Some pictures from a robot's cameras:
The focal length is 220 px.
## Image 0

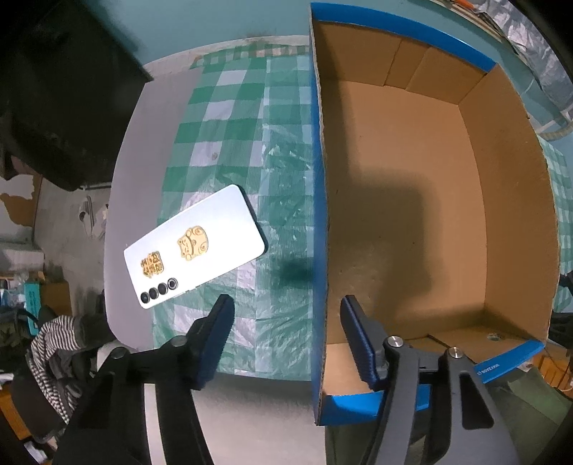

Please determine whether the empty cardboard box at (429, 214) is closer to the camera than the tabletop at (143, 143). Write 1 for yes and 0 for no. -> 1
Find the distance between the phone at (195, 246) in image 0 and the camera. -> About 205 mm from the camera.
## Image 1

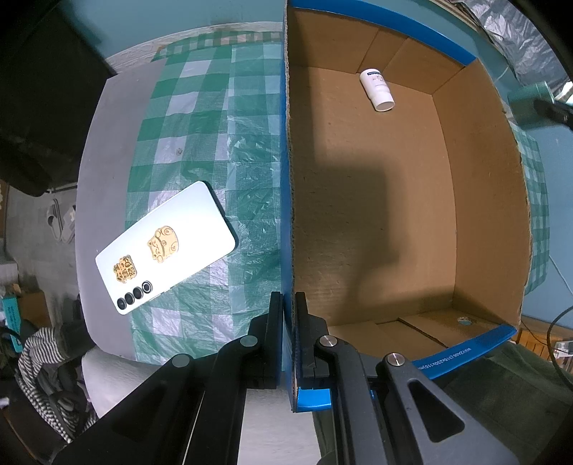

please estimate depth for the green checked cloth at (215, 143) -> Close to 198 mm.
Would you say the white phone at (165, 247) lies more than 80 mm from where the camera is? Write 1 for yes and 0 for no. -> 1
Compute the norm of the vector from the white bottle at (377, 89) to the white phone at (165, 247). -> Just about 279 mm.
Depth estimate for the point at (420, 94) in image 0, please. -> 203 mm or so.
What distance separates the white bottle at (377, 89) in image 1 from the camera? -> Maybe 186 mm.
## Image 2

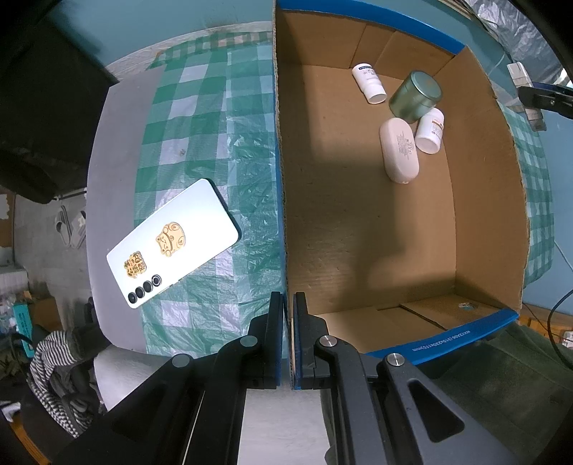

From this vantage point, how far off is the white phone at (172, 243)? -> Maybe 205 mm.
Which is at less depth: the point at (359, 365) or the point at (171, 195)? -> The point at (359, 365).
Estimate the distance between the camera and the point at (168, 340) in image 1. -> The point at (168, 340) in image 1 sits about 193 mm away.
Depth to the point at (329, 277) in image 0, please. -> The depth is 196 mm.
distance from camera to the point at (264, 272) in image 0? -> Depth: 203 mm.
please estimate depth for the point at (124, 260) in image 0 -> Estimated at 214 mm.
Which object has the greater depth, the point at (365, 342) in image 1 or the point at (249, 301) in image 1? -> It would be the point at (249, 301) in image 1.
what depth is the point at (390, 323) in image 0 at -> I'd estimate 188 mm.
